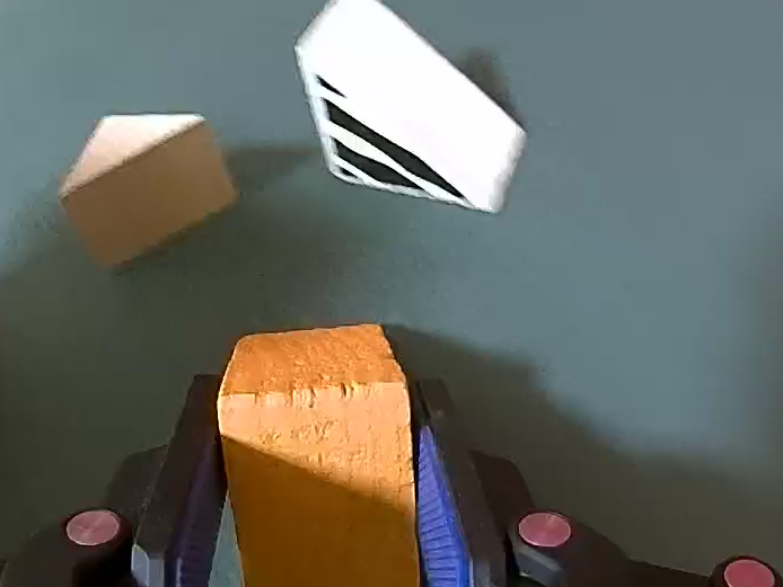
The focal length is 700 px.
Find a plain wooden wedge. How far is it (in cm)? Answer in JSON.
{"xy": [148, 185], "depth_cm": 16.1}
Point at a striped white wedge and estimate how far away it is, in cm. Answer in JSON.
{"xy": [407, 117], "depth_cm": 15.7}
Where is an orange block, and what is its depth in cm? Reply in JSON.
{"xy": [322, 473], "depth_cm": 10.0}
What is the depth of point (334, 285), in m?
0.156
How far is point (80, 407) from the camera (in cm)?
14.6
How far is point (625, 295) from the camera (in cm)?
13.9
